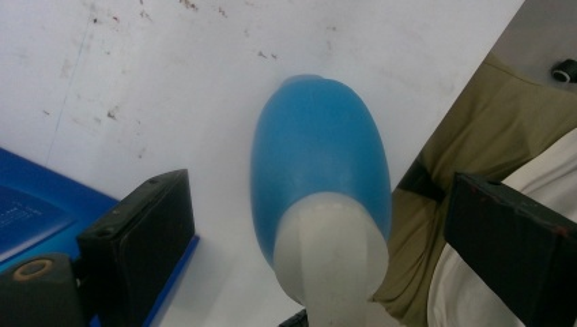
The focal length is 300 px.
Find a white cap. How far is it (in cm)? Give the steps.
Position in the image: (332, 266)
Opposite edges: (276, 277), (387, 254)
Size in the image = sqrt((387 - 276)^2 + (277 - 254)^2) = 113 px
Real size: about 3.1 cm
Distance = focal length * real size / size in the image = 300 * 3.1 / 113 = 8.2 cm
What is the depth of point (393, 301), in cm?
43.2
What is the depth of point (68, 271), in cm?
5.6
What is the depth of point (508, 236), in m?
0.07
